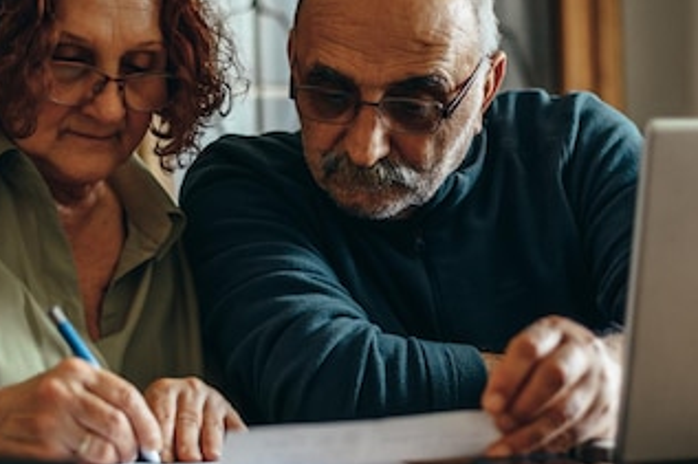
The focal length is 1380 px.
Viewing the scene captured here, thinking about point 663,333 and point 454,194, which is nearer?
point 663,333

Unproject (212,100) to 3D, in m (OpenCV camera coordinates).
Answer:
(-0.18, -0.18, 1.88)

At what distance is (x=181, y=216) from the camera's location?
5.75 feet

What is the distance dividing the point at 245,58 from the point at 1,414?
2000 mm

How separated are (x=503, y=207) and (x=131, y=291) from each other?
1.63 feet

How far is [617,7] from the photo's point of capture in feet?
11.3

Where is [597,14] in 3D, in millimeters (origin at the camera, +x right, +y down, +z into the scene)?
(614, -536, 3437)

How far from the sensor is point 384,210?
174cm

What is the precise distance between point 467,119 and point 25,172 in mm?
561

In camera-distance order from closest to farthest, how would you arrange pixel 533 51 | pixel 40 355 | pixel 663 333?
pixel 663 333, pixel 40 355, pixel 533 51

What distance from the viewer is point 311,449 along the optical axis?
106 centimetres

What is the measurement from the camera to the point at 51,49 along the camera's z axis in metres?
1.67

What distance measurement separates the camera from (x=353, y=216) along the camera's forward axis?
1.79 meters

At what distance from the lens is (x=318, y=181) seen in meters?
1.76

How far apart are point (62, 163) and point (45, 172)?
0.04 metres

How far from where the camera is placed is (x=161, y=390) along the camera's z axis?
4.41ft

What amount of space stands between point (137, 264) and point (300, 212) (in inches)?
8.5

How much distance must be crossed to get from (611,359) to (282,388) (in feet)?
1.46

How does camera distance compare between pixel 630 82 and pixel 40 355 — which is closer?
pixel 40 355

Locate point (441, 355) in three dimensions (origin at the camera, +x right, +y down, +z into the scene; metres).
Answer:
(0.10, 0.14, 1.52)

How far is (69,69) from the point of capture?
1678mm

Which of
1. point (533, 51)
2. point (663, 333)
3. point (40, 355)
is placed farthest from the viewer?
point (533, 51)

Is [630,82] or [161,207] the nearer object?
[161,207]
